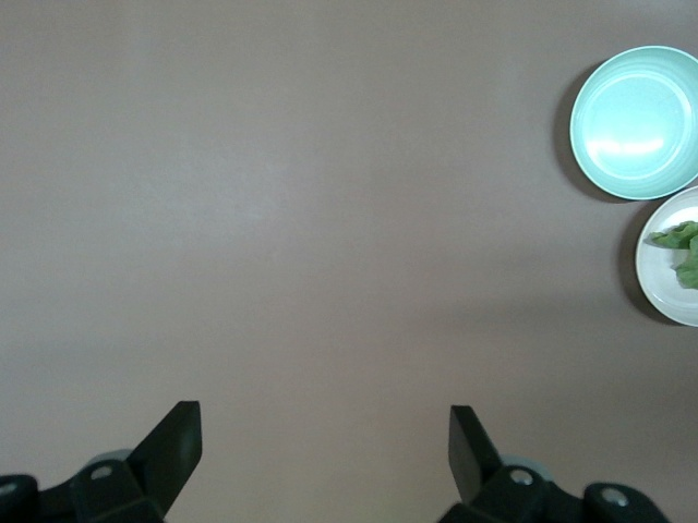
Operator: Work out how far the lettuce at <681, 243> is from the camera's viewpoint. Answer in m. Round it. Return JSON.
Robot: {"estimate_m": 0.58}
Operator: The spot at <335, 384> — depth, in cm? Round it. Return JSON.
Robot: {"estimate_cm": 64}
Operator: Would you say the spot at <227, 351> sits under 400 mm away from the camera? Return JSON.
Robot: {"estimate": false}
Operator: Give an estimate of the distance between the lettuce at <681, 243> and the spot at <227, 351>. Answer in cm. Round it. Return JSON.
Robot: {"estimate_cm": 67}
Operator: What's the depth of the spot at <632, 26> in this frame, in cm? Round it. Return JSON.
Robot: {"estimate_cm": 57}
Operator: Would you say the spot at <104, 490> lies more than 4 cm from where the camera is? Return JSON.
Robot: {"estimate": true}
